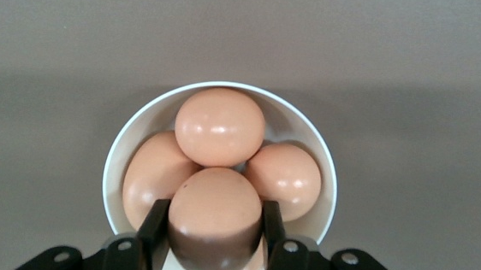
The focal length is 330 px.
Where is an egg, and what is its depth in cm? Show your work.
Location: (219, 122)
Edge pixels: (175, 127), (264, 127)
Size in the image = 264 - 175 = 89 px
Physical size ~ 4.3 cm
Distance from the camera = focal length * physical size / size in the image = 330 * 4.3 / 89 = 15.9 cm
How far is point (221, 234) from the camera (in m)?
0.13
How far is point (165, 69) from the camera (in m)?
0.20
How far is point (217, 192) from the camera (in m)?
0.14
